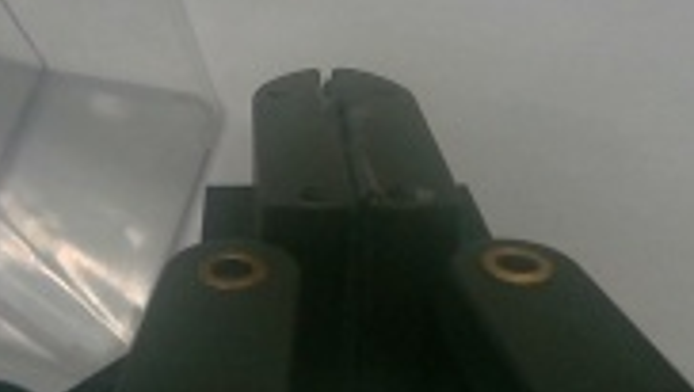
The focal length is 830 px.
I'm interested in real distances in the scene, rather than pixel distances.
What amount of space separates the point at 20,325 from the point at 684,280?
0.364 ft

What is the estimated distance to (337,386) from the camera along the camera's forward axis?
0.283 feet

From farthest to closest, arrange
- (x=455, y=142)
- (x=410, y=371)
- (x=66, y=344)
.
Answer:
(x=455, y=142), (x=66, y=344), (x=410, y=371)

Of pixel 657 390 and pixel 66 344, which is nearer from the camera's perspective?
pixel 657 390

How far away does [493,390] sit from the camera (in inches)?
2.69

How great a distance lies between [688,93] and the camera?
158 millimetres

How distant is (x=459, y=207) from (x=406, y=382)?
0.73 inches

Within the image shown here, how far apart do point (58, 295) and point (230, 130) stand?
46 mm

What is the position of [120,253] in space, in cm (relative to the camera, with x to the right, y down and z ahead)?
(-4.0, 1.0, 14.5)

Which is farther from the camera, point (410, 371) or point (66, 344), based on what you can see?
point (66, 344)

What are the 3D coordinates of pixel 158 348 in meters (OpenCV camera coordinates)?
(-0.015, 0.012, 0.064)

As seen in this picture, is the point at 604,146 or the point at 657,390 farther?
the point at 604,146

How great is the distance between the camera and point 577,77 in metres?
0.162

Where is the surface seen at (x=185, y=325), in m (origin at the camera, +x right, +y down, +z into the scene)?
(-0.013, 0.010, 0.067)

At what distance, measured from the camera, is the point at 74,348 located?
13.6 centimetres

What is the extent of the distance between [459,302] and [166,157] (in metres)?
0.095

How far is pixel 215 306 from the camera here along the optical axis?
70 mm

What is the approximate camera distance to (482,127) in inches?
6.22

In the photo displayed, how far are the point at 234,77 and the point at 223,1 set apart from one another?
0.82 inches

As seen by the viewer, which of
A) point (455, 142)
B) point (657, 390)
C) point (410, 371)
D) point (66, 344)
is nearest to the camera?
point (657, 390)

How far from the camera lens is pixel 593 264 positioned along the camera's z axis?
0.472 ft

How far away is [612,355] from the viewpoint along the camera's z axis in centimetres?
6.6
